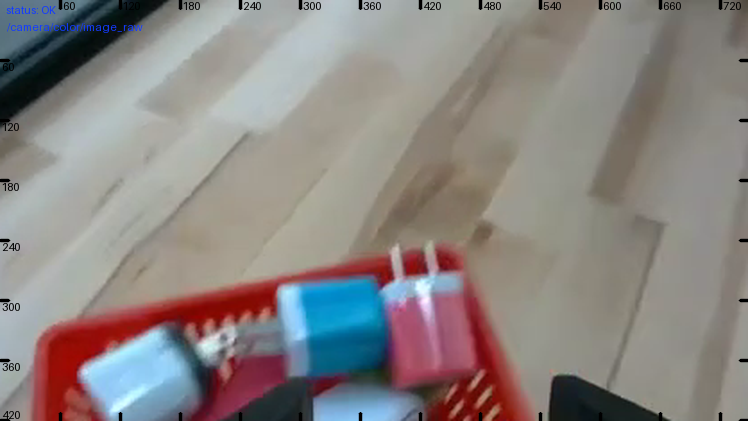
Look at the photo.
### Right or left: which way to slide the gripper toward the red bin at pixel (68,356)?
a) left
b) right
a)

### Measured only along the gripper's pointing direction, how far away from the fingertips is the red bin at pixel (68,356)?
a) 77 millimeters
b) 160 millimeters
a)

